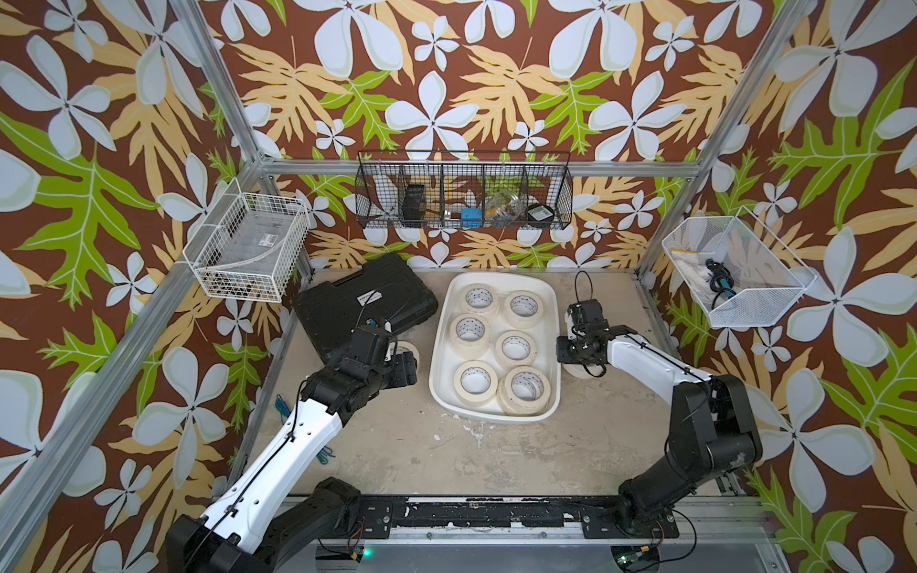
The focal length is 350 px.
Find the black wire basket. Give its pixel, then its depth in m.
(533, 190), 1.004 m
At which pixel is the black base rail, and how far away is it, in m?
(560, 517), 0.757 m
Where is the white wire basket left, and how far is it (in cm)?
(251, 246), 80.2 cm
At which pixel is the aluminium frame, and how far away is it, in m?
(378, 554), 0.766 m
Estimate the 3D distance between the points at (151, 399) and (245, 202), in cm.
48.2
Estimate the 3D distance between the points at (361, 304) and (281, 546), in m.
0.657
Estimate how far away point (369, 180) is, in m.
0.968
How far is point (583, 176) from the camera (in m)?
1.005
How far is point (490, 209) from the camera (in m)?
0.948
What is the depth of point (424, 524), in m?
0.751
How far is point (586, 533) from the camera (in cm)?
73.5
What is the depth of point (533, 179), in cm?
97.5
